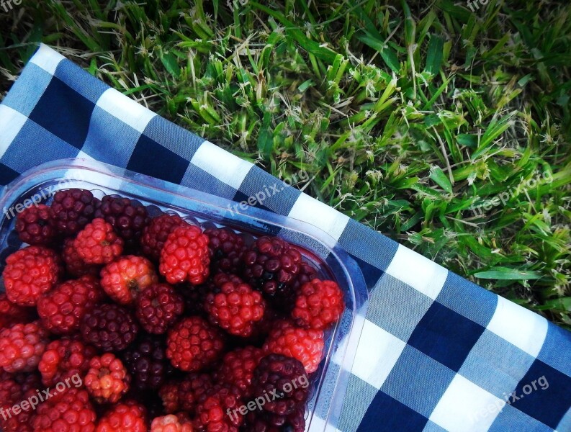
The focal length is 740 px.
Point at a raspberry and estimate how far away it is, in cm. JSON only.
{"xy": [68, 304], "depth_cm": 26.4}
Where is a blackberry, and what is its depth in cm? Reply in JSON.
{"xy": [272, 268], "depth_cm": 26.6}
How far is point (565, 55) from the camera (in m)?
0.35
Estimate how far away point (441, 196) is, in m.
0.34
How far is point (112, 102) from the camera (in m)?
0.32
